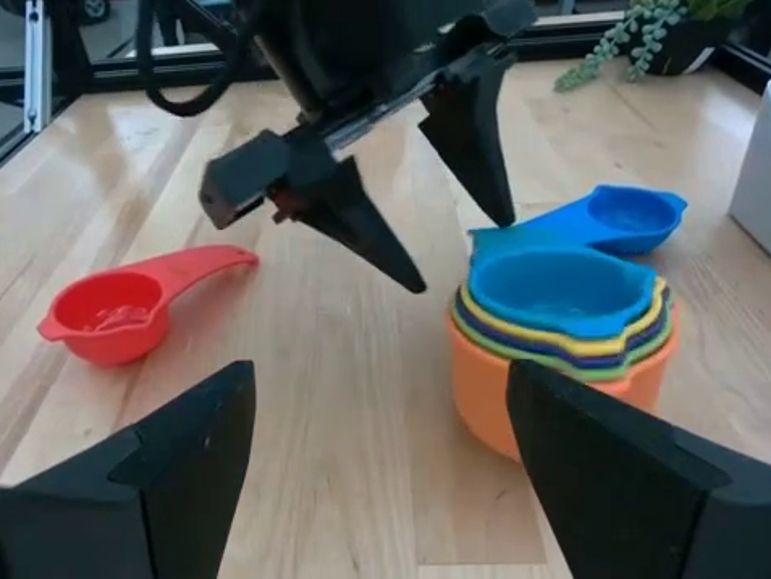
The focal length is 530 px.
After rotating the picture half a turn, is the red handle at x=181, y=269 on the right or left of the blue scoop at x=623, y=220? right
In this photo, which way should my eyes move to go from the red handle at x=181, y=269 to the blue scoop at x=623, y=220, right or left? right
